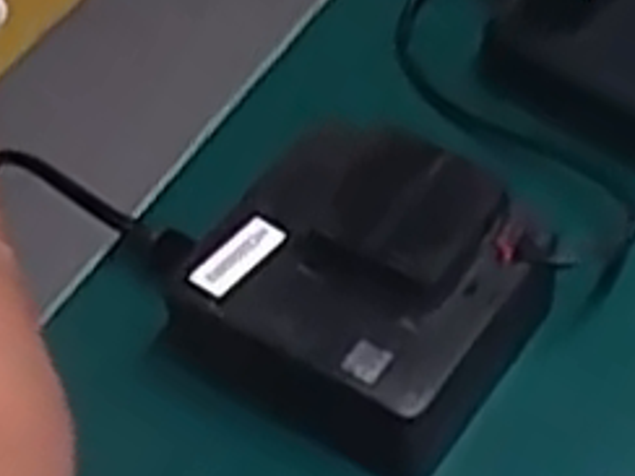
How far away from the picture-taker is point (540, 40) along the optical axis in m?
0.46

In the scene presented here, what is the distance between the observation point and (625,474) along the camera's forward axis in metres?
0.39

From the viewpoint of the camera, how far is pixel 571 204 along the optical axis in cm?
43.1

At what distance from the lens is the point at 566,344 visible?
41.1cm

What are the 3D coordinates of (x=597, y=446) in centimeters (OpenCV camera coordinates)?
(7.1, 5.3, 39.4)

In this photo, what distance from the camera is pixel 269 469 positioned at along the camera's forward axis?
1.310 feet

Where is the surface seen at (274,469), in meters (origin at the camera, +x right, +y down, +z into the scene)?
(-0.010, 0.058, 0.399)

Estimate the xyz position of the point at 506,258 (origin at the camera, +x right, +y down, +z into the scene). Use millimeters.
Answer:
(48, 5, 396)

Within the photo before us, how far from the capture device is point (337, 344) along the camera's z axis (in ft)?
1.24

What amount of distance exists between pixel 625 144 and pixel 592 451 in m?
0.10

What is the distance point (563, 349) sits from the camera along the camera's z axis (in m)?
0.41

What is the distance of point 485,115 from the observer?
1.542ft

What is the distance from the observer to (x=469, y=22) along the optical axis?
0.49 meters
